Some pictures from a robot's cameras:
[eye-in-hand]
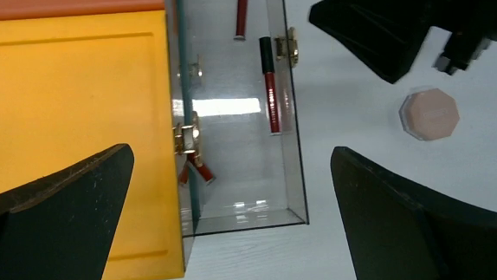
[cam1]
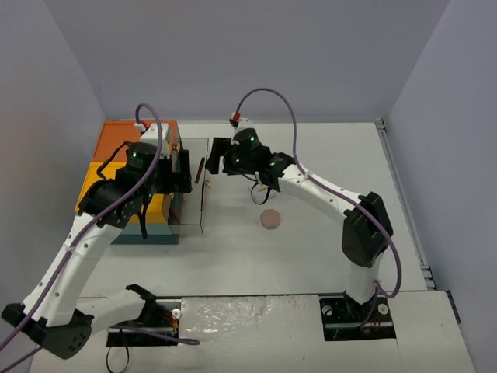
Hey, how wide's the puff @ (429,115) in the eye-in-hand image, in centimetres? approximately 6.9 cm
